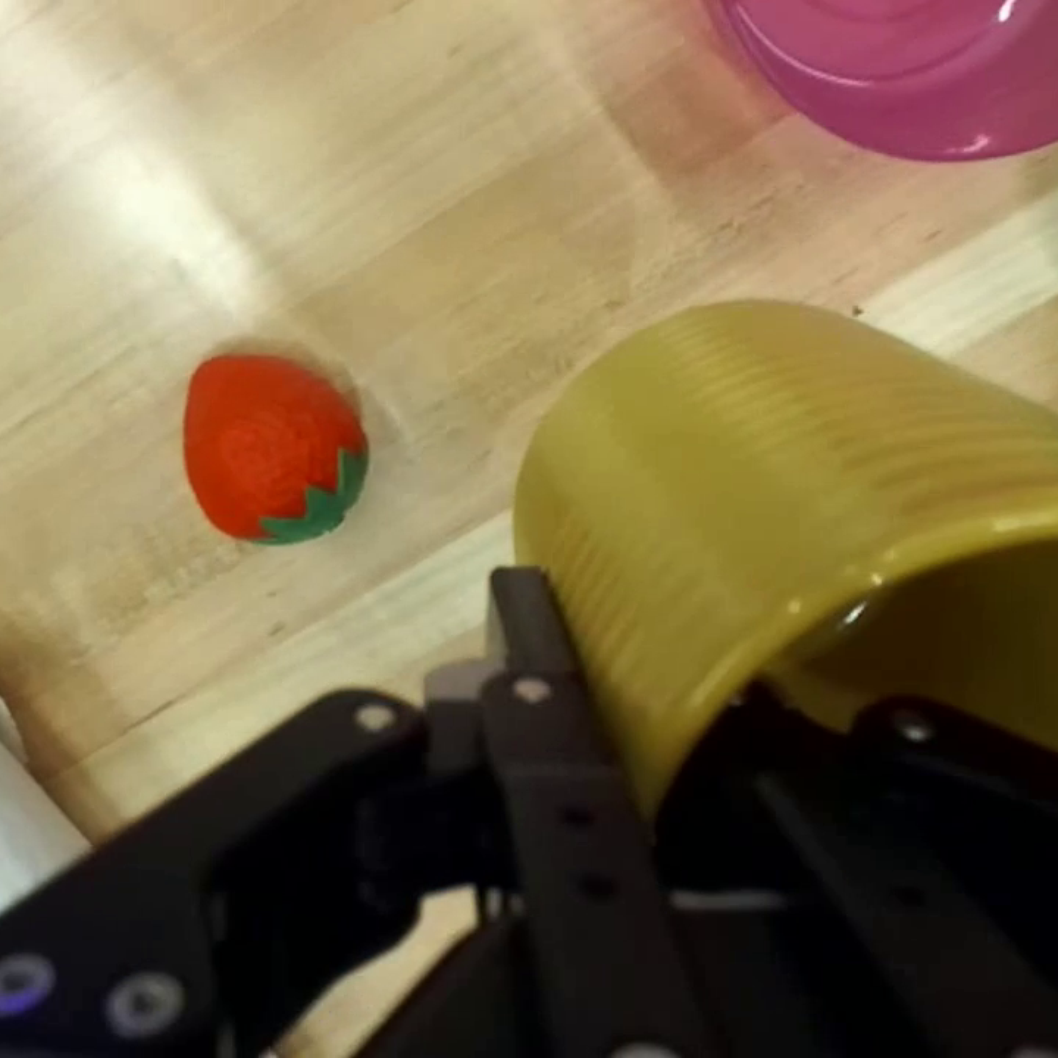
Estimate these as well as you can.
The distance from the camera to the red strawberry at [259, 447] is 0.25 m.
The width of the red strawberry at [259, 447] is 0.04 m.
